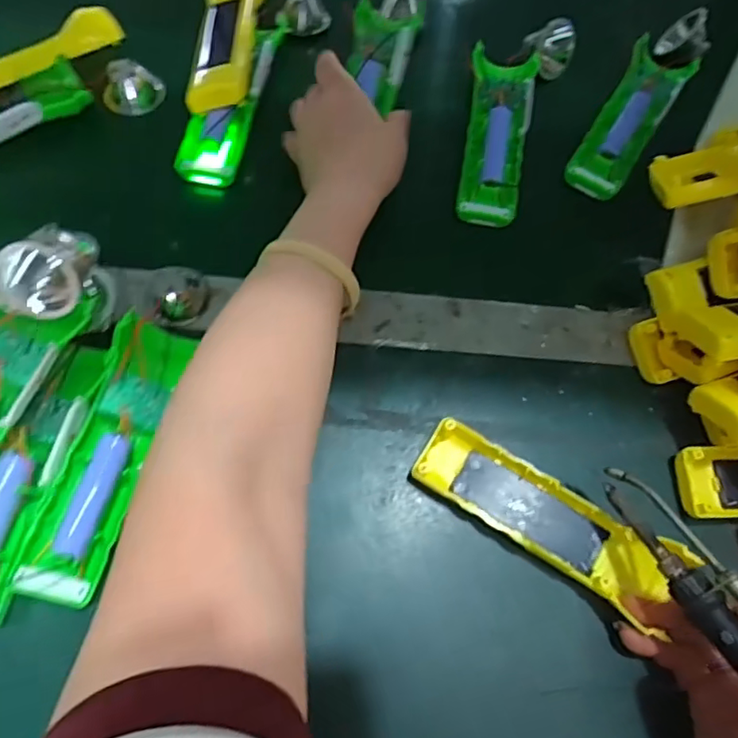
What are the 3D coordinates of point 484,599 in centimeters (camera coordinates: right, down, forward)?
(6.7, 13.5, 34.7)

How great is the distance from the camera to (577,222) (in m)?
0.54

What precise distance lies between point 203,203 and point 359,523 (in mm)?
271

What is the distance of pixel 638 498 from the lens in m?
0.32

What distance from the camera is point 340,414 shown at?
37.4 cm

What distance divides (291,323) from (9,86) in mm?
329

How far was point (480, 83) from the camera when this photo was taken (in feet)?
1.57

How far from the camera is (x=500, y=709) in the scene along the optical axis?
33.0 centimetres

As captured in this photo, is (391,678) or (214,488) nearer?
(214,488)

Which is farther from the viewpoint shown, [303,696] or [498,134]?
[498,134]

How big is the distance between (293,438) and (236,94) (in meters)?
0.29

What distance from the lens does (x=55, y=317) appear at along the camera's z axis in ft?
1.08

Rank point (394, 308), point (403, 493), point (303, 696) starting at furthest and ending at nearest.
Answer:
point (394, 308) → point (403, 493) → point (303, 696)

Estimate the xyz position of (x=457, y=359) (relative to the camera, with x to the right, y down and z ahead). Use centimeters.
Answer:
(6.0, -0.7, 39.9)

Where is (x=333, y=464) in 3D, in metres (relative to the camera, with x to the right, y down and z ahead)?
(-0.022, 0.059, 0.365)

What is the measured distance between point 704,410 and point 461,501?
0.16 meters

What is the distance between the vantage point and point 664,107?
478mm

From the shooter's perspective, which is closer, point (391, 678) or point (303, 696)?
point (303, 696)

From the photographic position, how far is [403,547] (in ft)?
1.15

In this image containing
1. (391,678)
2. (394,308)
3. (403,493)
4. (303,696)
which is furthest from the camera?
(394,308)

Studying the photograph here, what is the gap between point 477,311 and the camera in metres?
0.41

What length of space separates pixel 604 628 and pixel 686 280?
222mm

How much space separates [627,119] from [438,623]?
404mm
